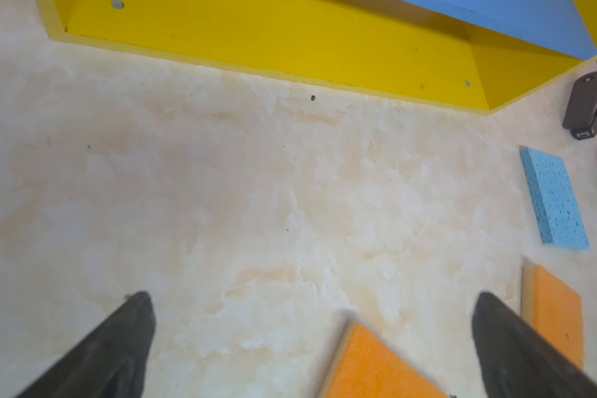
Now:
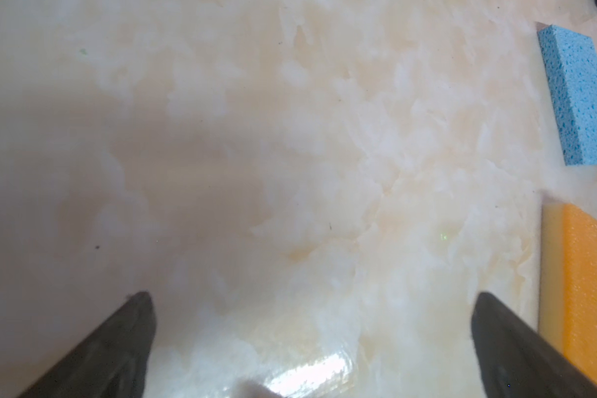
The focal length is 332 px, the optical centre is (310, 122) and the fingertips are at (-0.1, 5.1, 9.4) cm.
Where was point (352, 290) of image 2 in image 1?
[395, 282]
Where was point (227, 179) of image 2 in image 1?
[336, 210]
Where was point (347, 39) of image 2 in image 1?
[394, 148]
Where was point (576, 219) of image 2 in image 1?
[543, 276]
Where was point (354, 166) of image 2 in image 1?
[397, 216]
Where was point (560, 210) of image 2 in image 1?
[532, 269]
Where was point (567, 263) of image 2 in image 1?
[536, 304]
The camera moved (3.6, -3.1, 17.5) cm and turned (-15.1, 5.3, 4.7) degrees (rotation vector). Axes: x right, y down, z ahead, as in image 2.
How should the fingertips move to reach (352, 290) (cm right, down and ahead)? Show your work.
Match in image 1: (395, 282)
Lens distortion: small
Without the rotation = (395, 282) rotated by (15.1, -5.3, -4.7) degrees = (365, 177)
Parallax in y = 177 - 290 = -113 px
Pixels from centre = 177 - 122 = 55 px
Depth = (focal length · move down - pixels from centre · move ahead) / parallax = (332 · (-3.1) - 55 · 17.5) / (-113) = (-1029.2 - 962.5) / (-113) = -1991.7 / (-113) = 17.6 cm
Right of the camera ≈ 2.2 cm
Down from the camera ≈ 8.3 cm
From the fingertips = (right, down, depth) - fingertips = (2.2, 8.3, 17.6) - (-0.1, 5.1, 9.4) = (2.3, 3.2, 8.2) cm
If I closed now, would that point be between the fingertips? no
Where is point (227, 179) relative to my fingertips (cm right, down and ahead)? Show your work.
Match in image 1: (336, 210)
Lens distortion: small
Without the rotation = (336, 210) rotated by (15.1, -5.3, -4.7) degrees = (308, 119)
Parallax in x = 308 - 227 = 81 px
Pixels from centre = 308 - 310 = -2 px
Depth = (focal length · move right - pixels from centre · move ahead) / parallax = (332 · 3.6 - (-2) · 17.5) / 81 = (1195.2 - (-35)) / 81 = 1230.2 / 81 = 15.2 cm
Right of the camera = (x - centre x) · depth / focal length = (227 - 310) · 15.2 / 332 = -3.8 cm
Down from the camera = (y - centre y) · depth / focal length = (179 - 122) · 15.2 / 332 = 2.6 cm
From the fingertips = (right, down, depth) - fingertips = (-3.8, 2.6, 15.2) - (-0.1, 5.1, 9.4) = (-3.7, -2.5, 5.8) cm
If I closed now, would that point be between the fingertips? no
